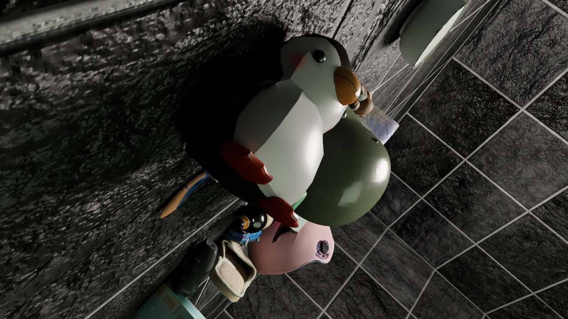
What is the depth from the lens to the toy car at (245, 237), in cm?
93.6
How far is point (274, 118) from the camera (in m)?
0.346
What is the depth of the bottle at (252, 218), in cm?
86.4
